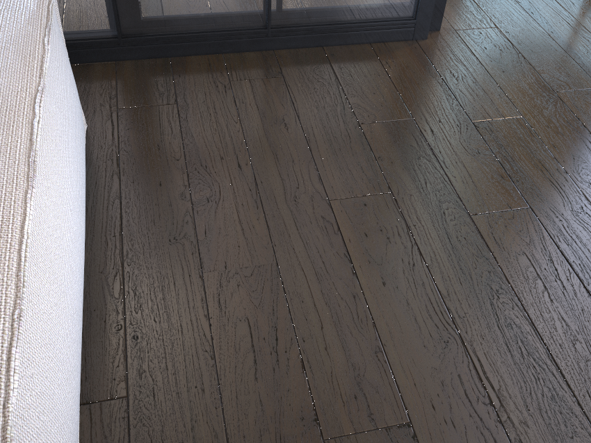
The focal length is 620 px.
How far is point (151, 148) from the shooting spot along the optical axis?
1.49 metres

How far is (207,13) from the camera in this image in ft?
5.64

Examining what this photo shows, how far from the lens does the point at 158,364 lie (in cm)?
108

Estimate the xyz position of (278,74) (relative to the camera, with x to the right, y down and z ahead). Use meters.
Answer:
(-0.05, -0.41, 1.74)

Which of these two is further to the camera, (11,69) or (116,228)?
(116,228)

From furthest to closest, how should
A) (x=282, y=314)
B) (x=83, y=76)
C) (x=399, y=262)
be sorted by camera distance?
(x=83, y=76)
(x=399, y=262)
(x=282, y=314)

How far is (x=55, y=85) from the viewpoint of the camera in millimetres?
1129

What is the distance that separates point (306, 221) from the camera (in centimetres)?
133

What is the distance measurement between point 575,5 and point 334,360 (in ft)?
5.58

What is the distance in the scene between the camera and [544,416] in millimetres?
1033

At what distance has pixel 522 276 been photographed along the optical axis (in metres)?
1.25

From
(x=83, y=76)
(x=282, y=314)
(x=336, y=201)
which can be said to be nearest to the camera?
(x=282, y=314)

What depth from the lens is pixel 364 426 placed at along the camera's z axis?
101cm

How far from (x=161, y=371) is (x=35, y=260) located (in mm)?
338

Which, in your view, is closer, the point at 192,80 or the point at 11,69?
the point at 11,69

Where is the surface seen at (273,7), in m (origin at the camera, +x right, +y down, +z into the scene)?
(-0.06, -0.61, 1.75)

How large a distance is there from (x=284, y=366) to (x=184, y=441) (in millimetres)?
208

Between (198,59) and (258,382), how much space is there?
1051 millimetres

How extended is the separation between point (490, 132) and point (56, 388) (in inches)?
48.0

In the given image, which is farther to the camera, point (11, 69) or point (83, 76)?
point (83, 76)

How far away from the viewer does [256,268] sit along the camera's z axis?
4.06 feet

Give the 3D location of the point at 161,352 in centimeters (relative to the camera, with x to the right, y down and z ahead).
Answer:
(-24, 23, 109)

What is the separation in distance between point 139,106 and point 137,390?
0.82 m
